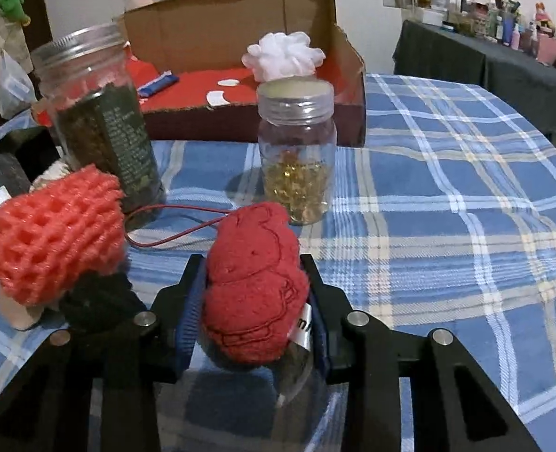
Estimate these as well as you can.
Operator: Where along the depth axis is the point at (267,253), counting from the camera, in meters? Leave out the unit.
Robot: 0.104
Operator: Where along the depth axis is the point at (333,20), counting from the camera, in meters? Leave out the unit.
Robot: 0.338
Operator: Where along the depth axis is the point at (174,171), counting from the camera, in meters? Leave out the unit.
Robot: 0.221
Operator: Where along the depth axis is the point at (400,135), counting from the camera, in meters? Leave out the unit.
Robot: 0.251
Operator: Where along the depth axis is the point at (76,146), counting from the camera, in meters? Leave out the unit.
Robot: 0.130
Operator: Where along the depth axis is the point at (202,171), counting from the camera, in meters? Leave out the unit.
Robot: 0.219
